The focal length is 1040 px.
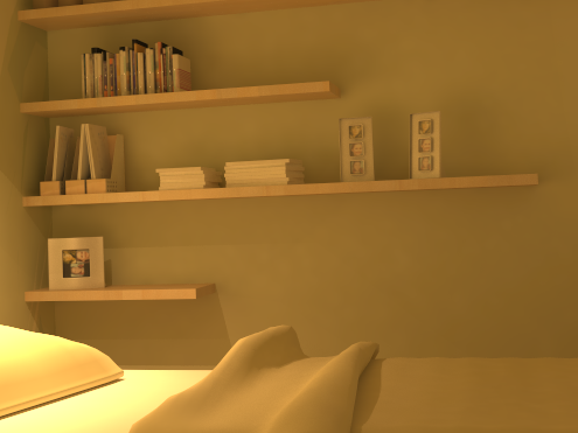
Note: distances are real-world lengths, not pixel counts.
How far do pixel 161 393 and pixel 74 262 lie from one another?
1.62 m

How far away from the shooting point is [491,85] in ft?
13.9

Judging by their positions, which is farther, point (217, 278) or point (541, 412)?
point (217, 278)

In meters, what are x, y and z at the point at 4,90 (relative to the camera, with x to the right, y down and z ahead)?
(-1.18, -0.52, 4.17)

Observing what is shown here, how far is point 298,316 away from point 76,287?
3.09 ft

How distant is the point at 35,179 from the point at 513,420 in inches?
110

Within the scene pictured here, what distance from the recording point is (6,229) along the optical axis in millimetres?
4167

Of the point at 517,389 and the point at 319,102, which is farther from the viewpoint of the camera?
the point at 319,102

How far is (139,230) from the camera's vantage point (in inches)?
179

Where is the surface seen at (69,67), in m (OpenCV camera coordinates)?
(-0.99, -0.67, 4.59)

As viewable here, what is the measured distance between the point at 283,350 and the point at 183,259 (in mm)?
1438

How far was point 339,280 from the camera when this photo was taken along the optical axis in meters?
4.37

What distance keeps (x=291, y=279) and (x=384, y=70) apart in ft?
3.14

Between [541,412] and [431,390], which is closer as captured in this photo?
[541,412]

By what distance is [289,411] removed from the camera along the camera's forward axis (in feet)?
7.10

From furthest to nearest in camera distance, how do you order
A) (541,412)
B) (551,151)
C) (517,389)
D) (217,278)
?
(217,278) > (551,151) > (517,389) > (541,412)

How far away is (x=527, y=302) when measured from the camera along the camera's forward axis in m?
4.23

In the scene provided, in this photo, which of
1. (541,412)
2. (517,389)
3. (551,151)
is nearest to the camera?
(541,412)

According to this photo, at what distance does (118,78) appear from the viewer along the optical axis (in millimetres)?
4316

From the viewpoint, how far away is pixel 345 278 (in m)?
4.37

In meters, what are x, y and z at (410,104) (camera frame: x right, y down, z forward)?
(0.50, -0.46, 4.31)

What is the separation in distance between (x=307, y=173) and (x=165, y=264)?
0.74 m

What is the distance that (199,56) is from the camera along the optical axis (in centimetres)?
448
